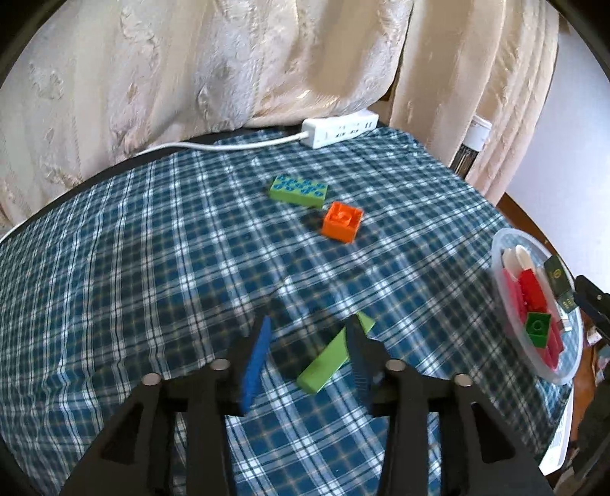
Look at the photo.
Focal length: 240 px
1. Would the long green block seen at [328, 361] need a longer hook than the white power strip to pull it in to the camera?
No
2. If both were identical tools, which would look larger to this wrist camera, the orange brick seen at [342, 221] or the long green block seen at [328, 361]?
The long green block
